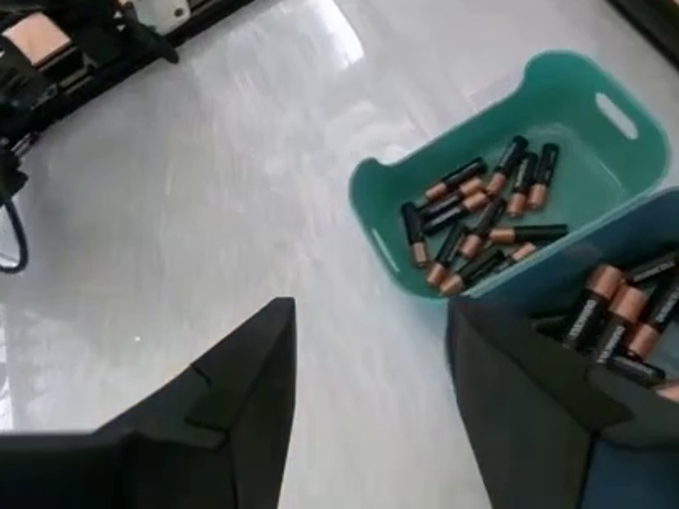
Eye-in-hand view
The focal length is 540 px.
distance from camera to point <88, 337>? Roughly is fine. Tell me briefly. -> Depth: 41 cm.
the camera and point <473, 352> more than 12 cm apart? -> No.
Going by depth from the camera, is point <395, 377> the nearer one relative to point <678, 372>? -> No.
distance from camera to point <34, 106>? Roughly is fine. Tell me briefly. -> It's 50 cm away.
